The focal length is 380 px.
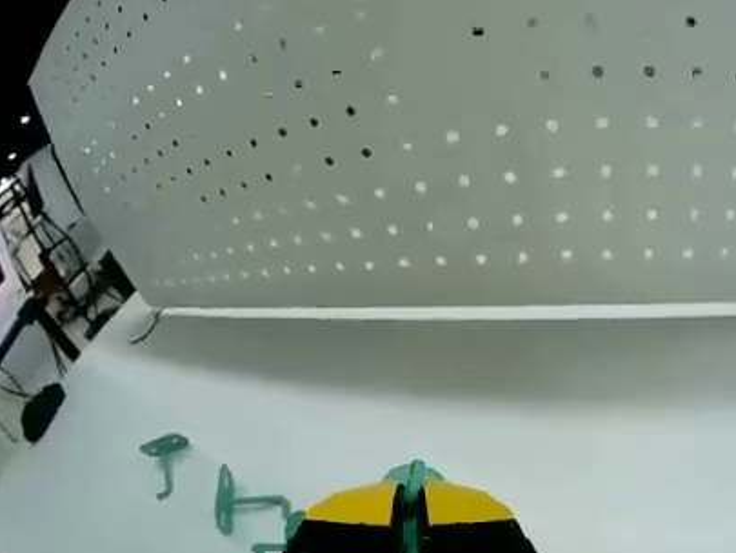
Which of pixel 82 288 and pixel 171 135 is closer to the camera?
pixel 171 135

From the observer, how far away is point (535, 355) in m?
0.21

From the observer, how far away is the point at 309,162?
23.1cm

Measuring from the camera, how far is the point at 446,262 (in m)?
0.24

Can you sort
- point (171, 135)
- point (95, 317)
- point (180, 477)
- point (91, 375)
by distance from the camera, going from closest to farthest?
point (180, 477) < point (171, 135) < point (91, 375) < point (95, 317)

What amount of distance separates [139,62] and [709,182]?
379 millimetres

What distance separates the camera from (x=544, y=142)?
0.17m

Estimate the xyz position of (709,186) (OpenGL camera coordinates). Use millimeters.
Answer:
(174, 52, -136)

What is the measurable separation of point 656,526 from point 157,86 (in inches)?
15.78

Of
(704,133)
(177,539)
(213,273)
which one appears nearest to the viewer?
(704,133)

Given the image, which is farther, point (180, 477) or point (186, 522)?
point (180, 477)

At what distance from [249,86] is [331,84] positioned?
5.7cm

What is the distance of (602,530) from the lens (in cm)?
11.7

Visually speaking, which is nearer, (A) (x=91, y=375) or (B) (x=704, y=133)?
(B) (x=704, y=133)

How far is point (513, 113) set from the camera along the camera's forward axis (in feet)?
0.54

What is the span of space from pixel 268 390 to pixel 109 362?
0.31 metres

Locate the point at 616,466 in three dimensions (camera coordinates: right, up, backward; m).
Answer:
(0.117, -0.090, -0.138)

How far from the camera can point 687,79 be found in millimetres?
113

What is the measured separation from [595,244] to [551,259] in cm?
2.8

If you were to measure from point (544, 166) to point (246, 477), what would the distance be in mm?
252

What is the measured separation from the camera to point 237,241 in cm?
30.4

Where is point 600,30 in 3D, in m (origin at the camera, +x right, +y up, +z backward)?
(0.098, 0.113, -0.121)

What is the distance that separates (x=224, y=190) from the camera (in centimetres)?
27.3
